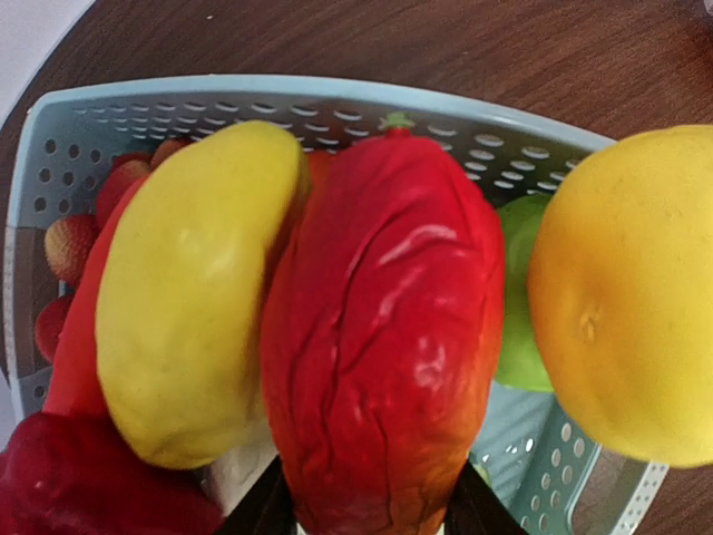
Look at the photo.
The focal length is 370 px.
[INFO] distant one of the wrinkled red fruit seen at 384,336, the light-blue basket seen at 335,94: the light-blue basket
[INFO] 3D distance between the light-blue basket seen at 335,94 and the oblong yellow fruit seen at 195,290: 6.5 cm
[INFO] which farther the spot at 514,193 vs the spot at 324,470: the spot at 514,193
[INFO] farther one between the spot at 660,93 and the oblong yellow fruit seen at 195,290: the spot at 660,93
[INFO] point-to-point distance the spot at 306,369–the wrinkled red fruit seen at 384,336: 1.5 cm
